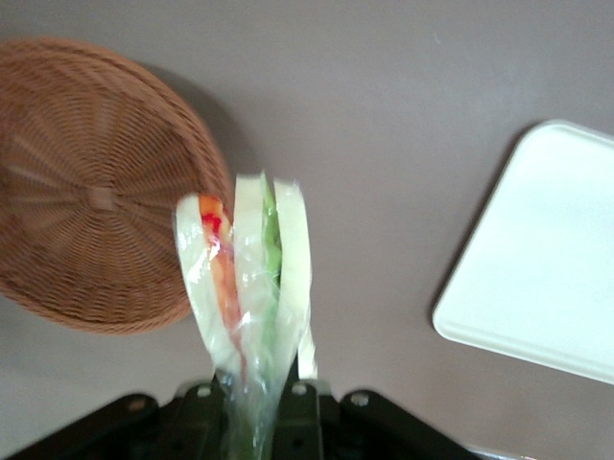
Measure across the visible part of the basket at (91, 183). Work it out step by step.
True size ~ 28.0 cm
Edges: (117, 55), (117, 333)
Size in pixels = 333 - 55 = 278 px
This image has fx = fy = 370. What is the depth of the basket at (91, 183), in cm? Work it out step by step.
Depth = focal length * true size / size in pixels = 370 * 28.0 / 278 = 37.3 cm
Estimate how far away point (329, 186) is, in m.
0.39
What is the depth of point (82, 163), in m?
0.38
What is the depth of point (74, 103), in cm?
36.1
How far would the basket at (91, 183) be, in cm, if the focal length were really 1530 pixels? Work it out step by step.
Depth = focal length * true size / size in pixels = 1530 * 28.0 / 278 = 154.1 cm
